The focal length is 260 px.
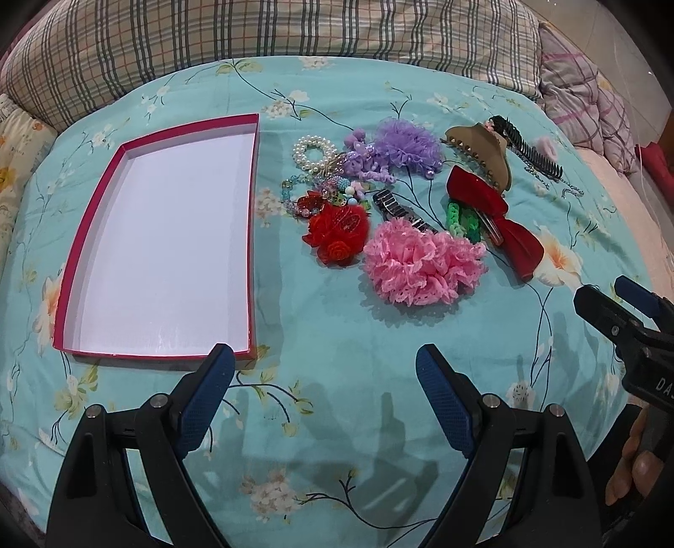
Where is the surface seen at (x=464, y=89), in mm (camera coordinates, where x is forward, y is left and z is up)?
(353, -272, 363)

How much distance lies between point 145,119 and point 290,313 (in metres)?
0.392

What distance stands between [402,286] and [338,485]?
0.146 m

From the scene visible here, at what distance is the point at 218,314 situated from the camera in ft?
0.632

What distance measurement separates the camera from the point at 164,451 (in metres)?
0.048

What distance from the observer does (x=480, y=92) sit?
1.175ft

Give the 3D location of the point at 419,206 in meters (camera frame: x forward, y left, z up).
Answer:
(0.246, -0.096, 0.071)

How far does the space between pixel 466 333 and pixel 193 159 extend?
0.340 m

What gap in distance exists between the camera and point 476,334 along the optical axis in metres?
0.168

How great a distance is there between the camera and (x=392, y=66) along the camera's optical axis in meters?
0.365

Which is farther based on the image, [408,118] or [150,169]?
[408,118]

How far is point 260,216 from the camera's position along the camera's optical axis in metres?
0.241

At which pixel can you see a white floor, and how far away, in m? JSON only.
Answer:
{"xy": [168, 242], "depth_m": 0.219}

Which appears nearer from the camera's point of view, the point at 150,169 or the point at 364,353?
the point at 364,353

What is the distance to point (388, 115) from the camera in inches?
12.14

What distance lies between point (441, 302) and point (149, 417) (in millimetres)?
193

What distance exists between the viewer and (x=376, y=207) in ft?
0.841

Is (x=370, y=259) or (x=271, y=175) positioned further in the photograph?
(x=271, y=175)
